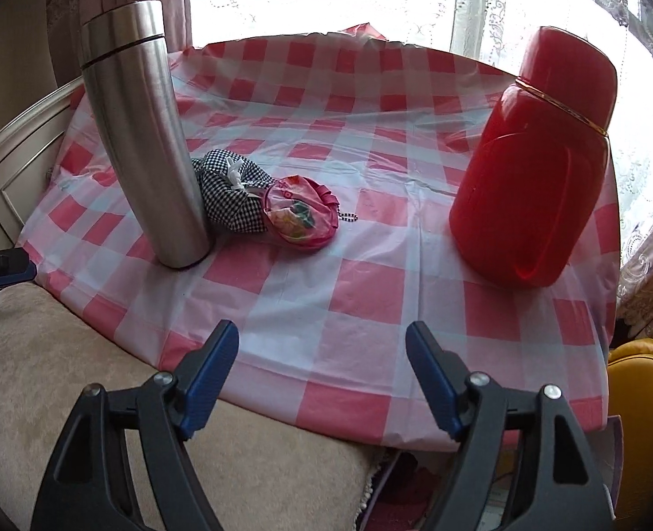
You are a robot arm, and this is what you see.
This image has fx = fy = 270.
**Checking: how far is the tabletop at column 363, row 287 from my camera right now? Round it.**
Depth: 22 cm.

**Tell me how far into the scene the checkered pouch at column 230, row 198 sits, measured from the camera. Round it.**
It's about 22 cm away.

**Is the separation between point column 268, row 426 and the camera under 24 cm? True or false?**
True.

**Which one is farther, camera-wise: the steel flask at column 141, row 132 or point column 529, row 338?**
Probably point column 529, row 338.

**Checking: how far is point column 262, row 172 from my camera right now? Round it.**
Maybe 27 cm.

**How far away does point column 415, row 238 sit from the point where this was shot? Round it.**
It's about 26 cm away.

